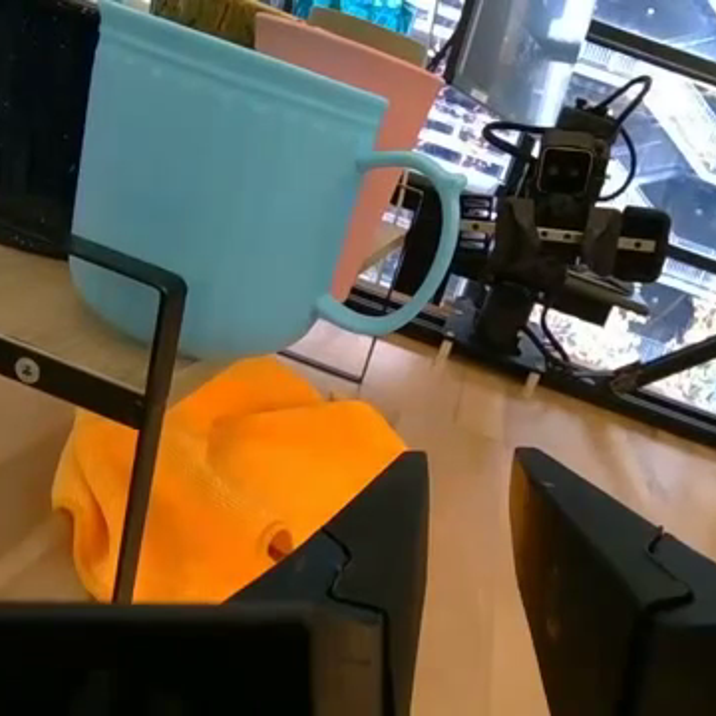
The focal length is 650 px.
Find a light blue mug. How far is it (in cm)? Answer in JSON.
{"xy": [229, 156], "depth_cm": 17.3}
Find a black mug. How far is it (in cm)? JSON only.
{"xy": [20, 42], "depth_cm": 20.6}
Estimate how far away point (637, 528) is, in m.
0.074
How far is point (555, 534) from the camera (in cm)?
7.8
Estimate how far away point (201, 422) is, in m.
0.427
